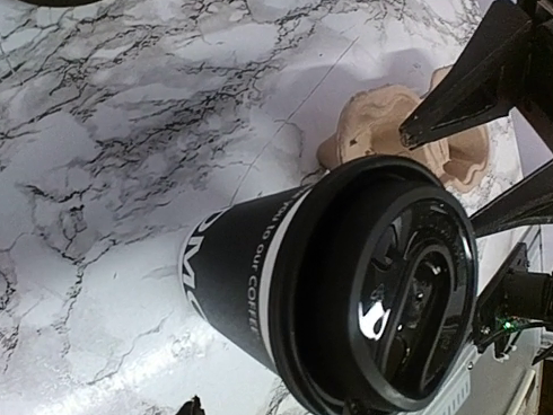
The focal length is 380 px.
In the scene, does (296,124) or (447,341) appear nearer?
(447,341)

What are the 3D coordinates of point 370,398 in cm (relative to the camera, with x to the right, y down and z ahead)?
(2.6, 5.1, 9.2)

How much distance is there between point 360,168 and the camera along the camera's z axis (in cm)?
10.9

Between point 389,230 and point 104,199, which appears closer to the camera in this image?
point 389,230

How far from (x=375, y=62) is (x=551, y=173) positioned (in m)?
0.210

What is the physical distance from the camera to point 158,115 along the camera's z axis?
0.187m

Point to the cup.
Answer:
(240, 264)

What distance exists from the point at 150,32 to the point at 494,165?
0.428m

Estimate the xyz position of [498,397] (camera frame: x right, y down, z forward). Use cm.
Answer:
(33.9, 28.5, 46.2)

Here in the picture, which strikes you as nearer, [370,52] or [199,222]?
[199,222]

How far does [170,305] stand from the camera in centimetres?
18.7

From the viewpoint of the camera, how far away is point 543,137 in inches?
6.43

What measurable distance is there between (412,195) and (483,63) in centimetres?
8.0

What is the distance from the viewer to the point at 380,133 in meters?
0.274

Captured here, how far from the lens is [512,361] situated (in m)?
0.492

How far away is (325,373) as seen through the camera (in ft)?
0.306

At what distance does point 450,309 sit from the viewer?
0.115 meters

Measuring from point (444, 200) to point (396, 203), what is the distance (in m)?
0.021
